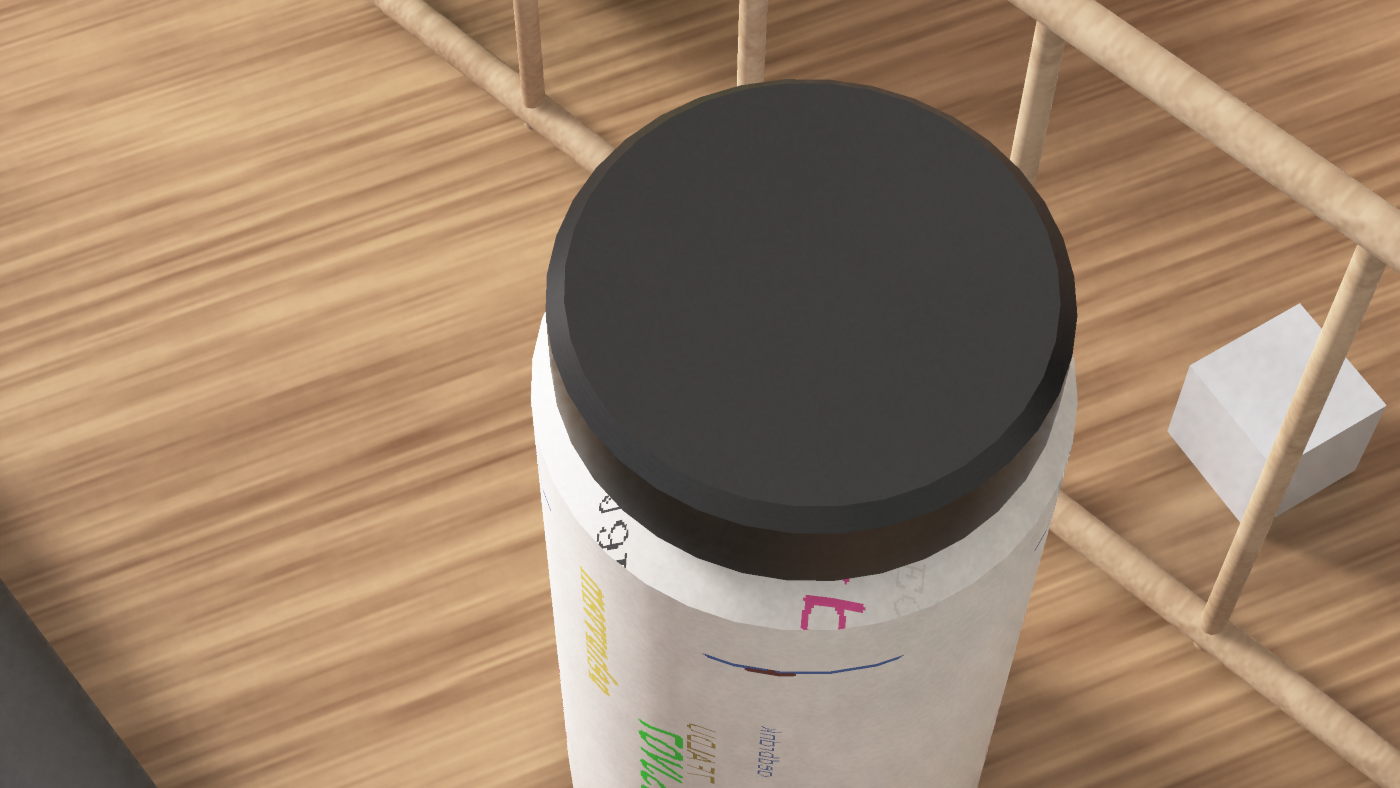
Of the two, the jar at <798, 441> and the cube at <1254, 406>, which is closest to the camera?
the jar

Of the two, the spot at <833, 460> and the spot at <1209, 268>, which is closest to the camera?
the spot at <833, 460>

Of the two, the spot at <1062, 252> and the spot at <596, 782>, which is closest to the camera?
the spot at <1062, 252>

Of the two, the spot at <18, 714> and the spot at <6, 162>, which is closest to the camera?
the spot at <18, 714>

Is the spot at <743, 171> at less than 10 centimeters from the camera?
no

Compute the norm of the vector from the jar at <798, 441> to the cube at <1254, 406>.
about 14.9 centimeters

